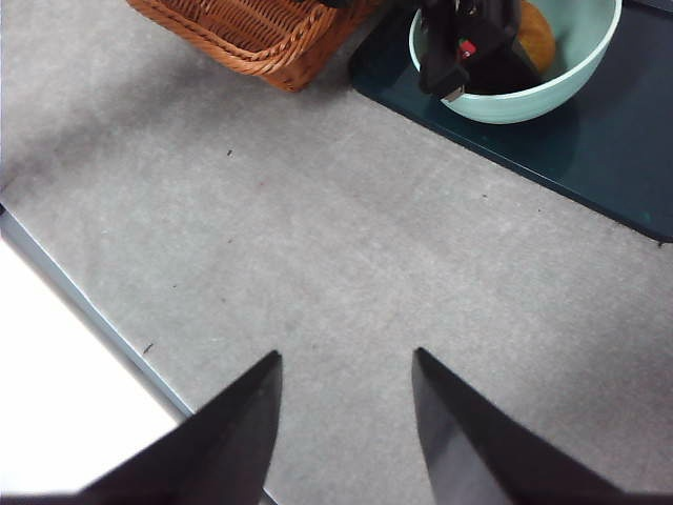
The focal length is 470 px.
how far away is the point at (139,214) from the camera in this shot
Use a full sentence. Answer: The point at (139,214) lies at roughly 376 mm from the camera.
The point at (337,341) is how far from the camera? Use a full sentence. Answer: The camera is separated from the point at (337,341) by 301 mm.
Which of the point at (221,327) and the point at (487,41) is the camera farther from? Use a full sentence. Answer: Depth comparison of the point at (221,327) and the point at (487,41): the farther is the point at (221,327).
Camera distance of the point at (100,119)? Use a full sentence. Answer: The depth at the point at (100,119) is 426 mm.
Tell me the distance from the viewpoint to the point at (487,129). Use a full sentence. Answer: By my estimate, the point at (487,129) is 328 mm from the camera.
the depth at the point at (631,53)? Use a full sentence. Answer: The point at (631,53) has a depth from the camera of 324 mm.
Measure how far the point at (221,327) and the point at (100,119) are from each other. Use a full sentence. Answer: A straight line from the point at (221,327) to the point at (100,119) would be 240 mm long.
